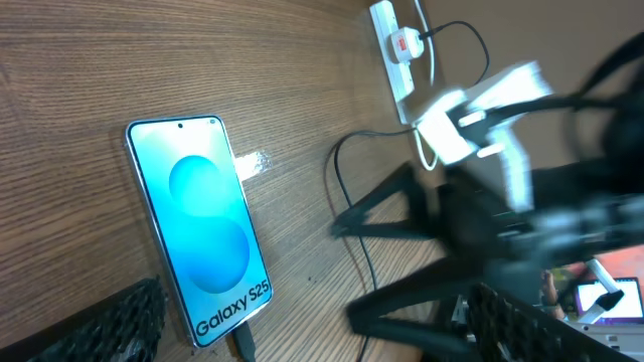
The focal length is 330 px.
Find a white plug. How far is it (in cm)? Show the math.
Position in the image: (406, 43)
Opposite edges: (399, 29), (411, 59)
Apparent span = √((411 - 399)² + (59 - 29)²) = 32 px
Actual span ≈ 4.9 cm
Distance = focal length · actual span / apparent span = 330 · 4.9 / 32 = 50.5 cm
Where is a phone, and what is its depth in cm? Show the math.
Position in the image: (179, 146)
Opposite edges: (170, 119), (234, 326)
Apparent span = √((234 - 170)² + (326 - 119)²) = 217 px
Actual span ≈ 14.4 cm
Distance = focal length · actual span / apparent span = 330 · 14.4 / 217 = 21.9 cm
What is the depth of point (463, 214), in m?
0.18
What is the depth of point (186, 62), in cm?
23.5
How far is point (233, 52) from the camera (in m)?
0.27
